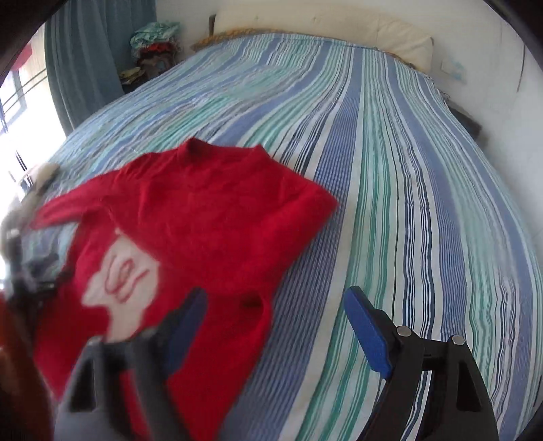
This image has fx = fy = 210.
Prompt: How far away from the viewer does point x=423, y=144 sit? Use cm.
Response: 36.7

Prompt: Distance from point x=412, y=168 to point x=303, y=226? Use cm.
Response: 25.6

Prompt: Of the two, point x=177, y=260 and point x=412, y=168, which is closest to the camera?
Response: point x=177, y=260

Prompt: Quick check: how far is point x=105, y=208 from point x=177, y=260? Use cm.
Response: 20.1

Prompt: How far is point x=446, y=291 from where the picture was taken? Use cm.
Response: 18.9

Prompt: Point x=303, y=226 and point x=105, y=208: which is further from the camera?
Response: point x=105, y=208

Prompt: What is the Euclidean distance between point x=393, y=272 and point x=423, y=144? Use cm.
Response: 36.7

